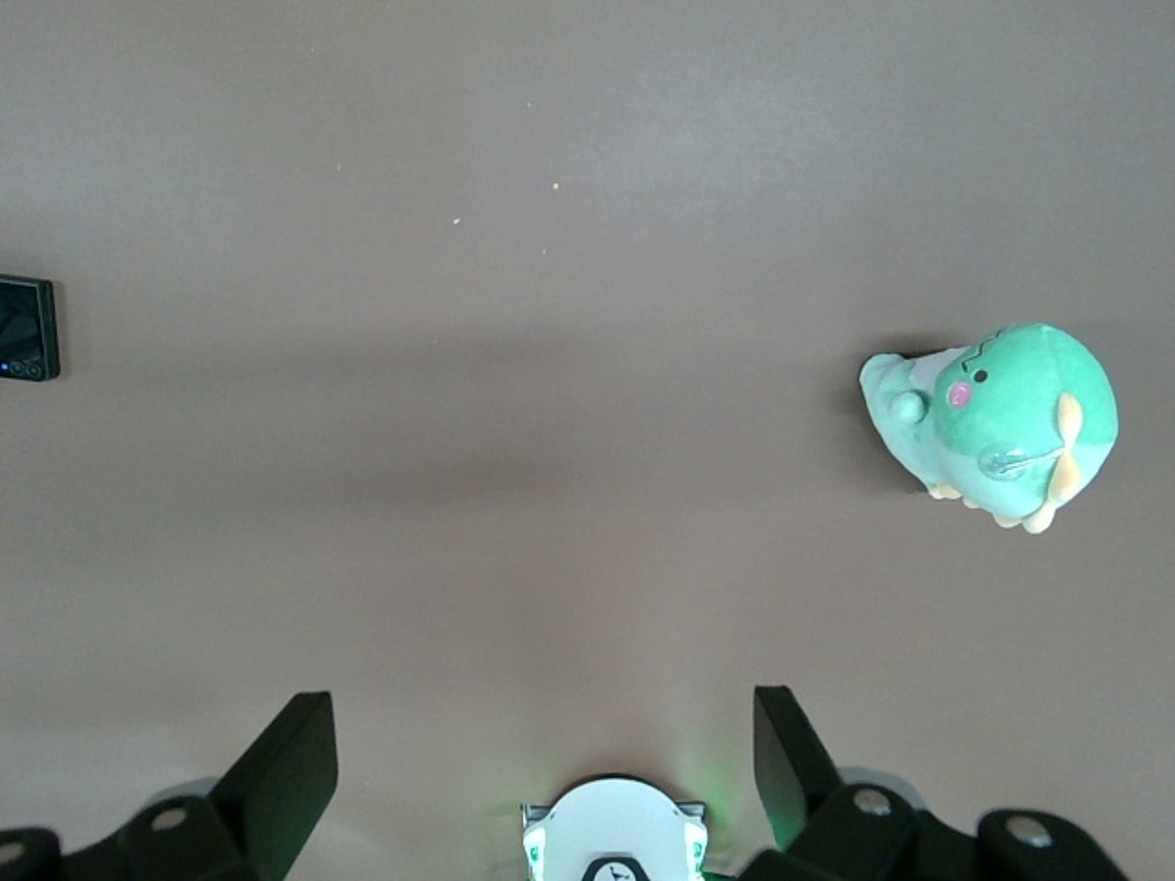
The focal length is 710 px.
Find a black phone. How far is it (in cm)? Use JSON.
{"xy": [30, 358], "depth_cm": 57.9}
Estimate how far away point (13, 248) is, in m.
0.567
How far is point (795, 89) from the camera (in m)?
0.524
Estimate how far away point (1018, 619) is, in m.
0.651
